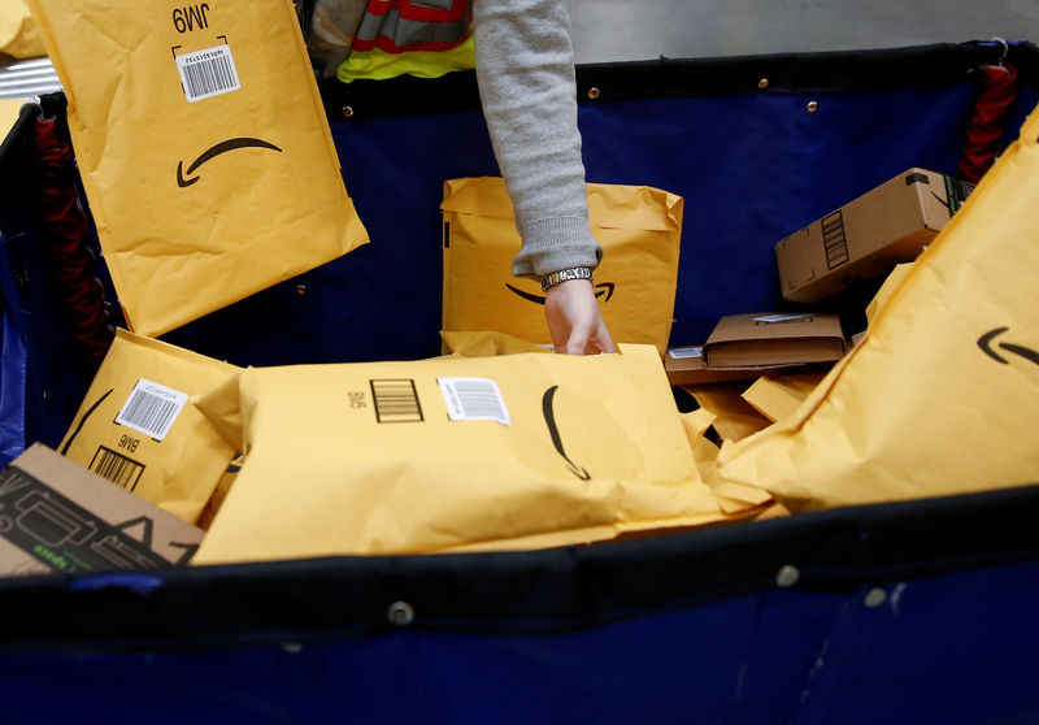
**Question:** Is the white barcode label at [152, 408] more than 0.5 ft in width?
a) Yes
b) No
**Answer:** b

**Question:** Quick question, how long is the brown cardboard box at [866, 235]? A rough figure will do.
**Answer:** 1 ft

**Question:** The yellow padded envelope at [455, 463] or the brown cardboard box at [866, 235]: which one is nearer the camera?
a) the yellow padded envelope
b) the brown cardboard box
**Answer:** a

